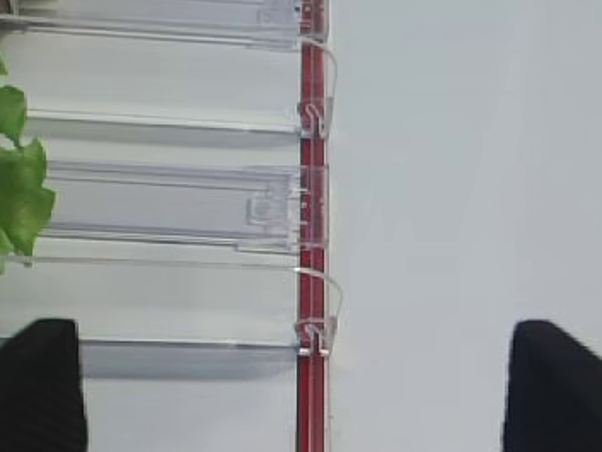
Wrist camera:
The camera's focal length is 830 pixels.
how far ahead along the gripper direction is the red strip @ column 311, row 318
16.9 cm
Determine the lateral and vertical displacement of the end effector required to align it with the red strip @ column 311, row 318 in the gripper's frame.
right by 0.5 cm and down by 9.3 cm
